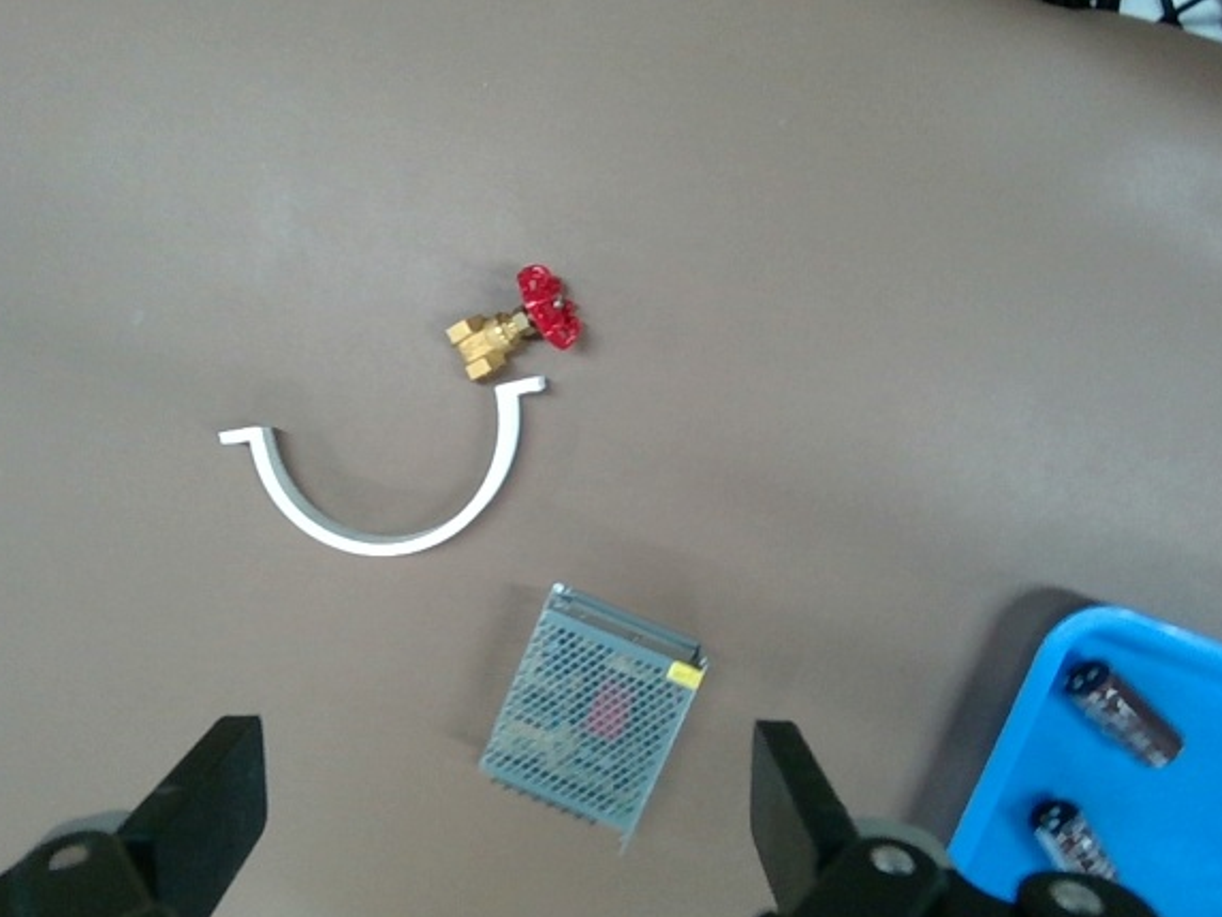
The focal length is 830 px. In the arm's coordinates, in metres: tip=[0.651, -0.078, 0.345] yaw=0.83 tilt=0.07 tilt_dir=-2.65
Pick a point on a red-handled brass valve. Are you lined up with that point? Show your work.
Red-handled brass valve: pixel (522, 321)
Going straight down, the gripper lands at: (582, 515)
Gap right in the picture ≈ -0.032 m
Gap up in the picture ≈ 0.117 m
Picture right, in the arm's axes = (cos(yaw), sin(yaw)) = (cos(0.83), sin(0.83)) = (0.675, 0.738)
Picture up, in the arm's axes = (-sin(yaw), cos(yaw)) = (-0.738, 0.675)
Move = gap right × picture right + gap up × picture up = -0.032 × (0.675, 0.738) + 0.117 × (-0.738, 0.675) = (-0.108, 0.055) m
New position = tip + move = (0.651, -0.078) + (-0.108, 0.055) = (0.543, -0.023) m
Distance to move = √((-0.108)² + 0.055²) = 0.121 m
Lined up (within 0.02 m)? 0.121 ≥ 0.02, so no
